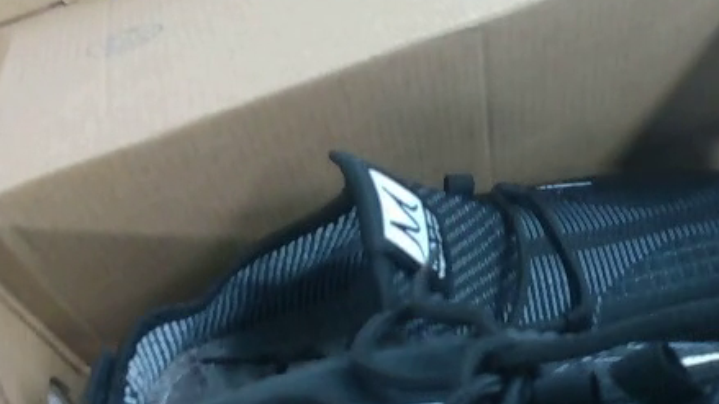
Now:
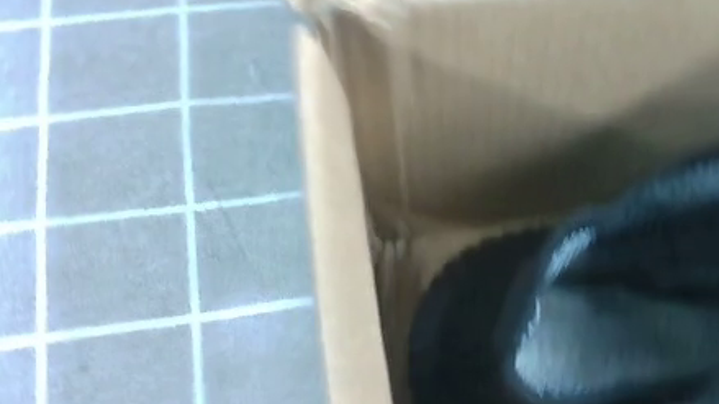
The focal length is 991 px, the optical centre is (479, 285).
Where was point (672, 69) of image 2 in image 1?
[228, 186]
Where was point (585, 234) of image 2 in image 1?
[173, 329]
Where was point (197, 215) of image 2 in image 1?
out of view
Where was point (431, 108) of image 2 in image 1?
[58, 261]
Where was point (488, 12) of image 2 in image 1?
[51, 186]
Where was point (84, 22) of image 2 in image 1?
out of view
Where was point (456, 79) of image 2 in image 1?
[61, 236]
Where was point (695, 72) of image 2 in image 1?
[248, 183]
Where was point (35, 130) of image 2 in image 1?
out of view
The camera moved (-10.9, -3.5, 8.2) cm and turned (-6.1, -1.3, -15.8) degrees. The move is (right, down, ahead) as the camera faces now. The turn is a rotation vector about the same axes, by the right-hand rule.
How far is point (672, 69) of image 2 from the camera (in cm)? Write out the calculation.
Match in image 1: (228, 186)
Lens distortion: small
Without the rotation = (228, 186) rotated by (6.1, 1.3, 15.8) degrees = (298, 17)
Parallax in x = 298 - 672 = -374 px
Pixels from centre = 298 - 479 = -181 px
Depth = (focal length · move right - pixels from centre · move ahead) / parallax = (991 · (-10.9) - (-181) · 8.2) / (-374) = (-10801.9 - (-1484.2)) / (-374) = -9317.7 / (-374) = 24.9 cm
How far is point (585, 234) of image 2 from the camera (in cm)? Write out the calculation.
Match in image 1: (173, 329)
Lens distortion: small
Without the rotation = (173, 329) rotated by (6.1, 1.3, 15.8) degrees = (210, 143)
Parallax in x = 210 - 585 = -375 px
Pixels from centre = 210 - 479 = -269 px
Depth = (focal length · move right - pixels from centre · move ahead) / parallax = (991 · (-10.9) - (-269) · 8.2) / (-375) = (-10801.9 - (-2205.8)) / (-375) = -8596.1 / (-375) = 22.9 cm
